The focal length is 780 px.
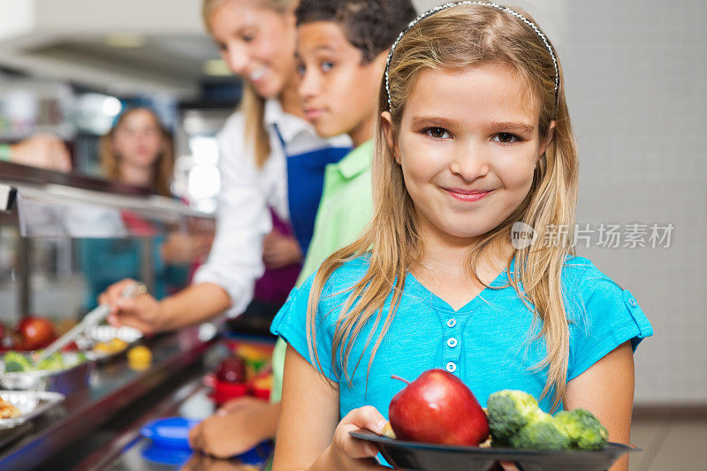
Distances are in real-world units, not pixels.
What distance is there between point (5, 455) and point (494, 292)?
3.23ft

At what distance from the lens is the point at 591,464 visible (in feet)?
2.38

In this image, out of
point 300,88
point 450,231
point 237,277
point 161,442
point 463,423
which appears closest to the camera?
point 463,423

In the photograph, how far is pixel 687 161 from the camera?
1088 mm

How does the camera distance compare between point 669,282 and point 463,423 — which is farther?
point 669,282

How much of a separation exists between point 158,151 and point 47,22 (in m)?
4.38

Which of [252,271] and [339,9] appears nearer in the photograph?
[339,9]

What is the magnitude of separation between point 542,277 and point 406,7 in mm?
747

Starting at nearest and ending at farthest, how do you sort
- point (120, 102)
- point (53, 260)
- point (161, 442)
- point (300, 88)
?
point (300, 88), point (161, 442), point (53, 260), point (120, 102)

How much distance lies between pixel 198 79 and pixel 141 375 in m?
10.1

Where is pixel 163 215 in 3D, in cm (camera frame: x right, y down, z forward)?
(-68, -7, 280)

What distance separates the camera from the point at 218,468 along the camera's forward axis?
1706 millimetres

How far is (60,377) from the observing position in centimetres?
205

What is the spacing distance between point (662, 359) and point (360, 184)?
57 cm

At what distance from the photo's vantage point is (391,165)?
44.4 inches

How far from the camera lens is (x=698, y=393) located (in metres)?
1.11

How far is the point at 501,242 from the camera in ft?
3.54

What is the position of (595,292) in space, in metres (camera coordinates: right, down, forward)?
(0.31, 0.07, 1.01)

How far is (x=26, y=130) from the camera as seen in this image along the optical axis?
909cm

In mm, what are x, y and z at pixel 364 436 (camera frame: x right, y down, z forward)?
(11, 199, 778)

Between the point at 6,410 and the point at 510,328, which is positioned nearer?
the point at 510,328

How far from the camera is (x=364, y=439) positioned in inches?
30.8
